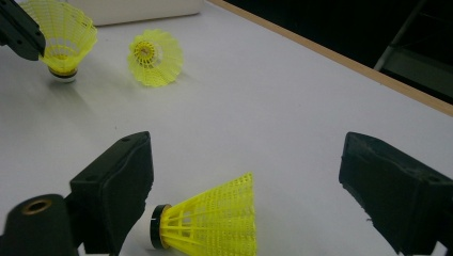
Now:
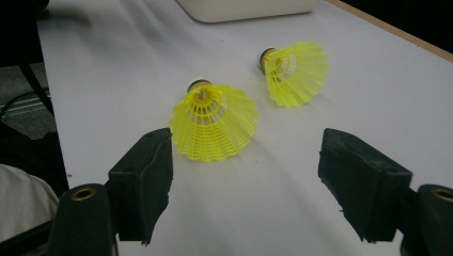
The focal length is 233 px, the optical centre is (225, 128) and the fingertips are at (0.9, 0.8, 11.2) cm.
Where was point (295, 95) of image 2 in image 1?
[163, 77]
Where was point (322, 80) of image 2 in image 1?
[180, 62]
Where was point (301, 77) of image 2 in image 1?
[167, 62]
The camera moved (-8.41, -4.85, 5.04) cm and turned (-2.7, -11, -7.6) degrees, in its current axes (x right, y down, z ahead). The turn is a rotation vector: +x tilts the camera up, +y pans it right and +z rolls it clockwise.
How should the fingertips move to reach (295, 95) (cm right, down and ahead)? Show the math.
In image 1: (163, 77)
Lens distortion: small
Without the rotation = (163, 77) rotated by (2.7, 11, 7.6) degrees = (216, 62)
Parallax in x = 216 - 295 = -79 px
Pixels from centre = 216 - 225 = -9 px
Depth = (focal length * move right - pixels from centre * move ahead) / parallax = (233 * (-8.41) - (-9) * 5.04) / (-79) = (-1959.53 - (-45.36)) / (-79) = -1914.17 / (-79) = 24.2 cm
Right of the camera = (x - centre x) * depth / focal length = (295 - 225) * 24.2 / 233 = 7.3 cm
Down from the camera = (y - centre y) * depth / focal length = (95 - 128) * 24.2 / 233 = -3.4 cm
From the fingertips = (right, down, depth) - fingertips = (7.3, -3.4, 24.2) - (0.9, 0.8, 11.2) = (6.4, -4.2, 13.0) cm
Between the fingers? no
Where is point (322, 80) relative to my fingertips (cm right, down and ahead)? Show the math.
In image 1: (180, 62)
Lens distortion: small
Without the rotation = (180, 62) rotated by (2.7, 11, 7.6) degrees = (235, 49)
Parallax in x = 235 - 322 = -87 px
Pixels from centre = 235 - 225 = 10 px
Depth = (focal length * move right - pixels from centre * move ahead) / parallax = (233 * (-8.41) - 10 * 5.04) / (-87) = (-1959.53 - 50.4) / (-87) = -2009.93 / (-87) = 23.1 cm
Right of the camera = (x - centre x) * depth / focal length = (322 - 225) * 23.1 / 233 = 9.6 cm
Down from the camera = (y - centre y) * depth / focal length = (80 - 128) * 23.1 / 233 = -4.8 cm
From the fingertips = (right, down, depth) - fingertips = (9.6, -4.8, 23.1) - (0.9, 0.8, 11.2) = (8.7, -5.6, 11.9) cm
Between the fingers? no
